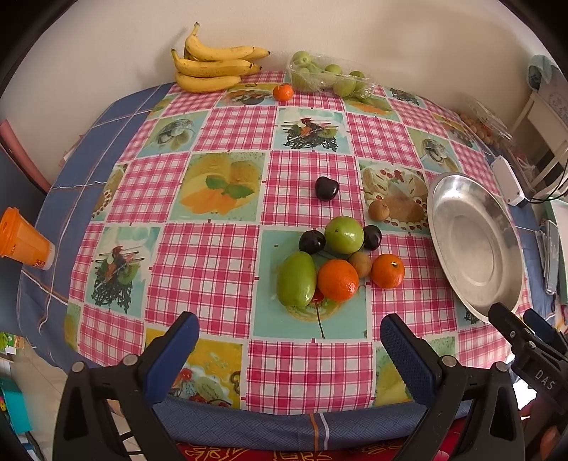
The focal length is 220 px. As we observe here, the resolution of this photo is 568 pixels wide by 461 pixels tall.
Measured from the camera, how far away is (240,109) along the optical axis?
331 mm

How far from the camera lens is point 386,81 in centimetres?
39.4

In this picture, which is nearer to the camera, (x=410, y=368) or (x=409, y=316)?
(x=410, y=368)

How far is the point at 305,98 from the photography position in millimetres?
347

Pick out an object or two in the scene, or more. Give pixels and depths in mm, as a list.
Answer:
- round green fruit [344,234]: 196 mm
- checked tablecloth [199,262]: 224 mm
- small brown fruit [361,264]: 206 mm
- long green fruit [296,279]: 189 mm

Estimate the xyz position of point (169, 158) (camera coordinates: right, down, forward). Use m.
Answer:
(-0.187, -0.145, 0.286)

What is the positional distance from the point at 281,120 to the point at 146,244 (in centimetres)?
28.3

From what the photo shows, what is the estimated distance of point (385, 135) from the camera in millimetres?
316

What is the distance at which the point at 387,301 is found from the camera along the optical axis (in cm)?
21.3

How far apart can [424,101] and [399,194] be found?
15.75 inches

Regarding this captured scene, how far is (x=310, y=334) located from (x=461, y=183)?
0.326m

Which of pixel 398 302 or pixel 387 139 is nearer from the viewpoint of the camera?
pixel 398 302

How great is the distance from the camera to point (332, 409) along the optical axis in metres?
0.169

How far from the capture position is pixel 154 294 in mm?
208

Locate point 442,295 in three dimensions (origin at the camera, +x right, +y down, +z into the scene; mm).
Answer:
(190, 57, 215)

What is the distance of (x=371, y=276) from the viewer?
0.692 feet

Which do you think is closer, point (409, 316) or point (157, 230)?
point (409, 316)

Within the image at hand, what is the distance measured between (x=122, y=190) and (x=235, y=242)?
22.6cm
